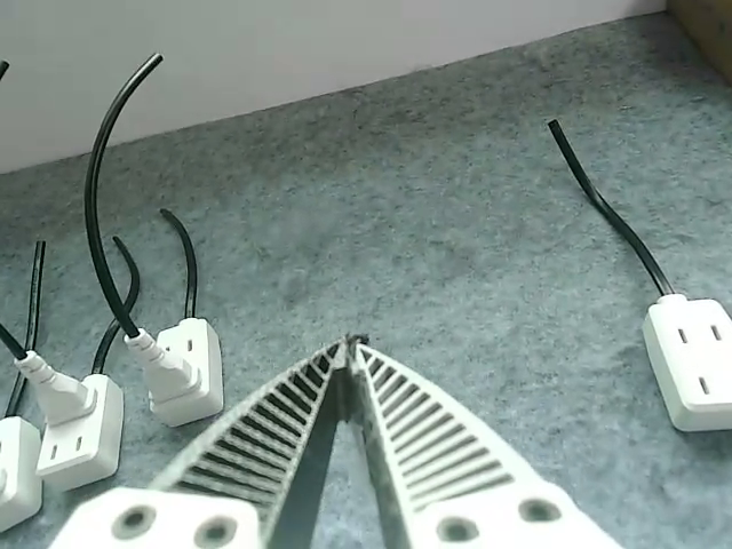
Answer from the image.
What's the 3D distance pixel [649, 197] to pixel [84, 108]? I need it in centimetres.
43.1 cm
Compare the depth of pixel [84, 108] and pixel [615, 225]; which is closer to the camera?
pixel [615, 225]
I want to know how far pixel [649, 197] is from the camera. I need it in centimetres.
28.1 cm
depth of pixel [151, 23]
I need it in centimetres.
38.8 cm
